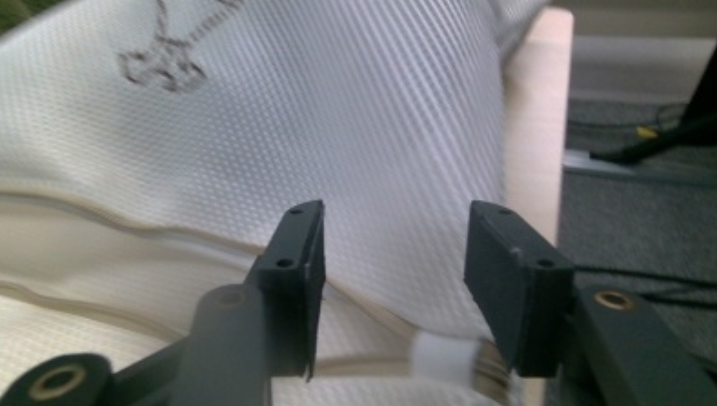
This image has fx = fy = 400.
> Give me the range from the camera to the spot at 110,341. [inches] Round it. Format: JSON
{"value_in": 7}
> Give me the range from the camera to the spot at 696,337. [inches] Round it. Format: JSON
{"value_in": 36}
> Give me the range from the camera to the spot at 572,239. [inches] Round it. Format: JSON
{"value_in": 46}
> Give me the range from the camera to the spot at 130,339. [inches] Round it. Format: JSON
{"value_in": 7}
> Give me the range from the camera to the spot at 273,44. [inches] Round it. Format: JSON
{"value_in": 8}
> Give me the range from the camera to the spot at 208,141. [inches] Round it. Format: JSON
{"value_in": 8}
